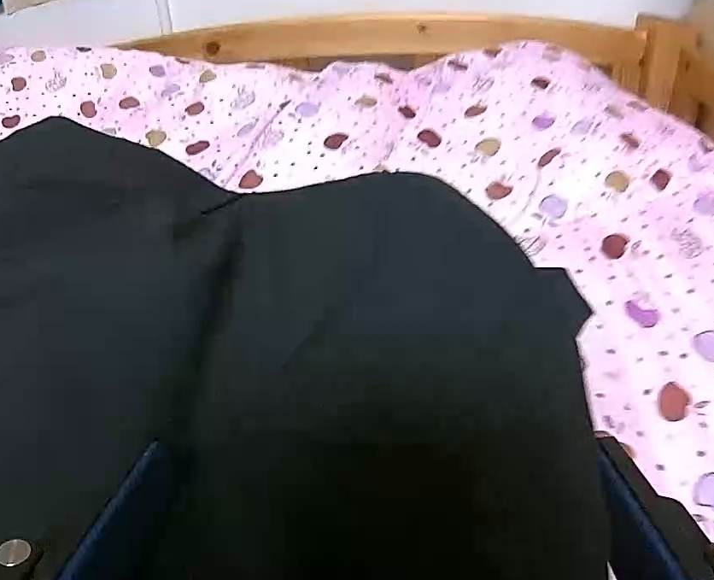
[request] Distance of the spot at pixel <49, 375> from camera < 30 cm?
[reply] Yes
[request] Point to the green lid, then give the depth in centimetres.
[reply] No green lid in view
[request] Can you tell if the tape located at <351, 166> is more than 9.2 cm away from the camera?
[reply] No tape in view
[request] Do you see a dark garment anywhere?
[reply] Yes
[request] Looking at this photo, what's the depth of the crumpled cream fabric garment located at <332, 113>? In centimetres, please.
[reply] Not found
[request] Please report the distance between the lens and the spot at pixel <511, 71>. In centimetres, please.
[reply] 41.8
